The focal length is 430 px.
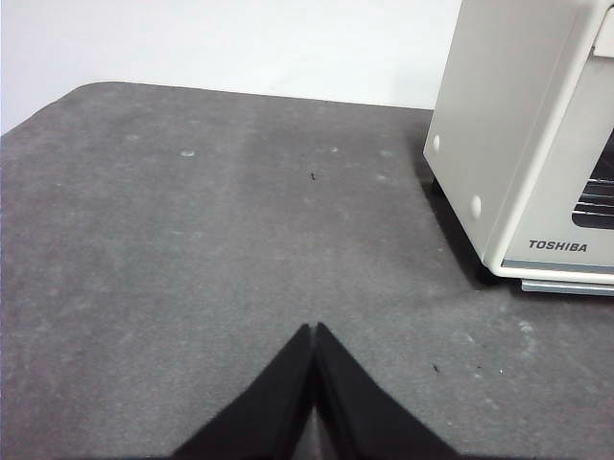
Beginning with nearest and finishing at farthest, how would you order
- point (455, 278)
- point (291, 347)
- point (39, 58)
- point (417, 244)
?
point (291, 347)
point (455, 278)
point (417, 244)
point (39, 58)

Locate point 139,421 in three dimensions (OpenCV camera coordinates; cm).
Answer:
(-8.9, 9.7, 22.3)

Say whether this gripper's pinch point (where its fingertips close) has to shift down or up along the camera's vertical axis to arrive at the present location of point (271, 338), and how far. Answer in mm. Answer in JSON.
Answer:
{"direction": "down", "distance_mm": 39}

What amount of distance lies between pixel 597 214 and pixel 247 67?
0.548m

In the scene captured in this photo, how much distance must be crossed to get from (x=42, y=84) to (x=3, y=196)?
15.46 inches

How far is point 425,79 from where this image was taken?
27.42 inches

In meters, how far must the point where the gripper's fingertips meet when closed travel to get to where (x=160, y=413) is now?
0.147

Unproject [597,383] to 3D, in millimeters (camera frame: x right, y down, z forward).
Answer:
(176, 95, 271)

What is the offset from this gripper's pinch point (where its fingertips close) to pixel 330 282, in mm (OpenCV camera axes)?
(11, 10, 206)

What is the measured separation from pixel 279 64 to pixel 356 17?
133 millimetres

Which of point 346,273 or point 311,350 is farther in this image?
point 346,273

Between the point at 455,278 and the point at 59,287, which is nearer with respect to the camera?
the point at 59,287

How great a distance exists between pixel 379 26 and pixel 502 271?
481 mm

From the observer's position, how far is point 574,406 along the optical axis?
0.838ft

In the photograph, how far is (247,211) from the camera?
40.4 centimetres

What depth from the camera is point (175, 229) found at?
36.9 cm

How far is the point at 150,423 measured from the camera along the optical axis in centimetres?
22.3

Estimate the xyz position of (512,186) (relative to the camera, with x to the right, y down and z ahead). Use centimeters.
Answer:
(12.7, -2.8, 28.1)

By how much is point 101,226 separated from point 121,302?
0.099 m

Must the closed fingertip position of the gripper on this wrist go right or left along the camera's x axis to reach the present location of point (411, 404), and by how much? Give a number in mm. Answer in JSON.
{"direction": "right", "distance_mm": 53}

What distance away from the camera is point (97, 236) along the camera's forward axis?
1.150 ft

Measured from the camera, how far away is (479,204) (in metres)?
0.326

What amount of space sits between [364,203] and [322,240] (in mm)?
83

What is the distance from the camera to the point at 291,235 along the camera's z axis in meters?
0.377

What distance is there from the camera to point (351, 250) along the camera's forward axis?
0.367 metres

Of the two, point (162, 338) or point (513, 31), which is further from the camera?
point (513, 31)

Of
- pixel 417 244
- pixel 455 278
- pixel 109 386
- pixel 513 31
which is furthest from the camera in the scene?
pixel 417 244
